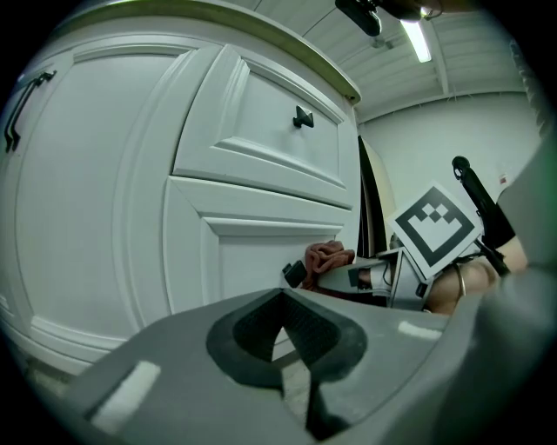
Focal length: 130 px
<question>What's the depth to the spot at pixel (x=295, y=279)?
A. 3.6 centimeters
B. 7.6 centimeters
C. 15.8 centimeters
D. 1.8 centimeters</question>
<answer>C</answer>
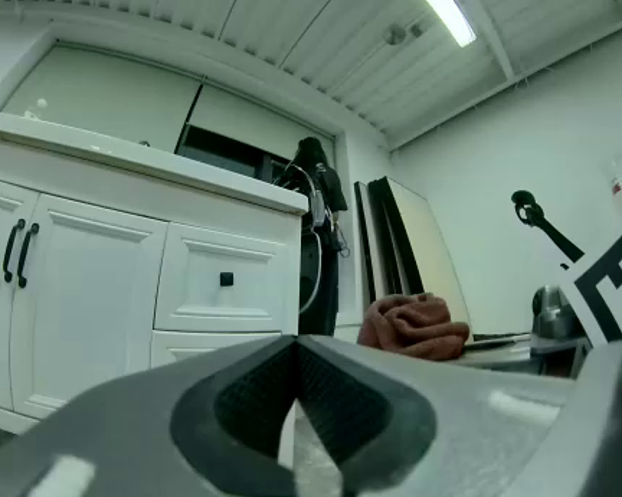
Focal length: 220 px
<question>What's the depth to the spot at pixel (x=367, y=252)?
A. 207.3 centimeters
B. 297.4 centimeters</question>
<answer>A</answer>
